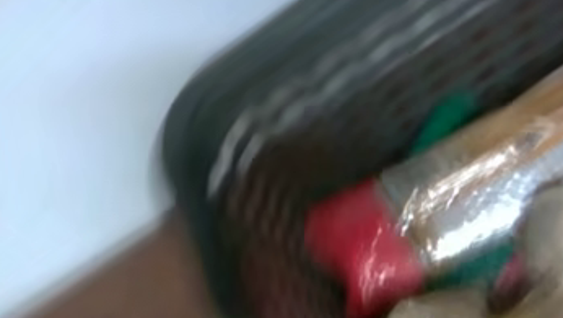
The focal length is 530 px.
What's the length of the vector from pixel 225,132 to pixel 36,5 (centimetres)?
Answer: 18.1 centimetres.
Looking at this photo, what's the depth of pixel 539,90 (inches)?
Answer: 16.2 inches.
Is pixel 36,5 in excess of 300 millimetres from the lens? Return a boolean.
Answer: True
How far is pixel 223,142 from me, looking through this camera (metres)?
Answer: 0.365 metres.
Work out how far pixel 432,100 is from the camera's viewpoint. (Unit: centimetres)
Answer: 43.7 centimetres.
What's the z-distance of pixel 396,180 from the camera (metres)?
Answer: 0.410 metres.
